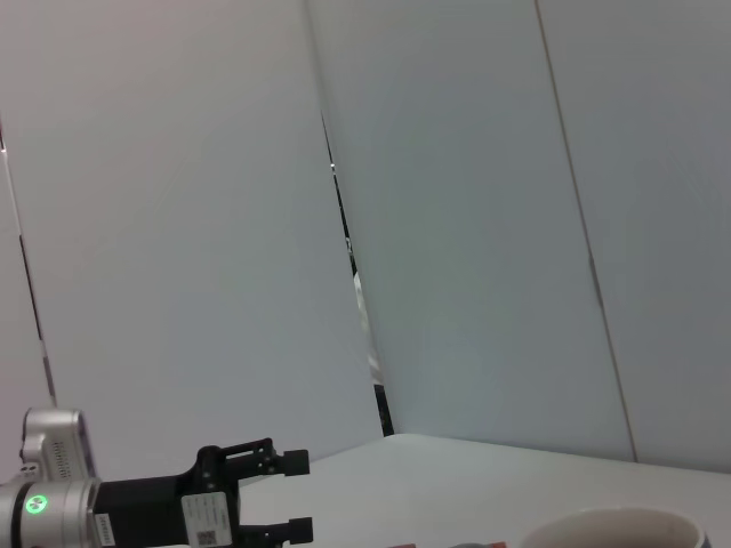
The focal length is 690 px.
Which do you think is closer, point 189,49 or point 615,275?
point 615,275

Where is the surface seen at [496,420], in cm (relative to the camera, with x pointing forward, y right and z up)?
(86.2, 15.3, -18.0)

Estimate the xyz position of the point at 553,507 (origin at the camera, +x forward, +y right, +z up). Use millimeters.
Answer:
(609, 157, -203)

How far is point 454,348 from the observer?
0.904m

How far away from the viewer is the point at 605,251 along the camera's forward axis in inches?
26.94

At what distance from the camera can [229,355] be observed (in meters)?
0.942

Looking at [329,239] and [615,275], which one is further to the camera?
[329,239]

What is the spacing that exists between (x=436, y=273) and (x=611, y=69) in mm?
350

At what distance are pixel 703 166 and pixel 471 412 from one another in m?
0.438

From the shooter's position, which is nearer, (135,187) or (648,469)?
(648,469)

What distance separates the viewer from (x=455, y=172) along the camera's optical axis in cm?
84.1

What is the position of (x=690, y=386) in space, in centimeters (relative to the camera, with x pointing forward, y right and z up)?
(63.7, 28.9, -10.1)

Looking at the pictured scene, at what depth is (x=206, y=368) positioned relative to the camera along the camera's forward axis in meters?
0.926

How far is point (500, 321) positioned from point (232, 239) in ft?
1.275

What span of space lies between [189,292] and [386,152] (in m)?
0.327

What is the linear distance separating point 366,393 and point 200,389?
0.248 metres

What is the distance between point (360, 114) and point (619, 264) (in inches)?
17.91

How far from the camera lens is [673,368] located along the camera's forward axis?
2.126 ft

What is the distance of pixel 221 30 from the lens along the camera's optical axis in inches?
38.81

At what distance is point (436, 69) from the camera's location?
0.836 m

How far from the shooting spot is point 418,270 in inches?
36.82
